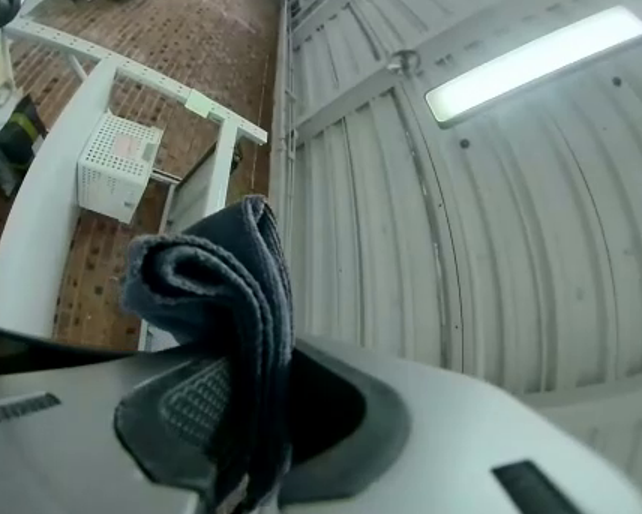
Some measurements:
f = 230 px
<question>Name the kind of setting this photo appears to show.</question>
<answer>An indoor space with corrugated metal panels</answer>
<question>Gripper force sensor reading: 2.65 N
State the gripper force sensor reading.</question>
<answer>The gripper force sensor reads 2.65 N.</answer>
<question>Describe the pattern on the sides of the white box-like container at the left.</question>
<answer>Its sides are covered with rows of small holes.</answer>
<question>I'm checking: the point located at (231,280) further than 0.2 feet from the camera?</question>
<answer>yes</answer>
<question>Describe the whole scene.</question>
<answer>A folded dark blue fabric item is held at the gripper in the foreground. Behind it are pale corrugated panels with a bright rectangular light, and on the left a white frame and a white perforated basket or box in front of a brown, brick-patterned surface.</answer>
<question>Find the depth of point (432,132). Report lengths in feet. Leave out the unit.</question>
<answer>4.1</answer>
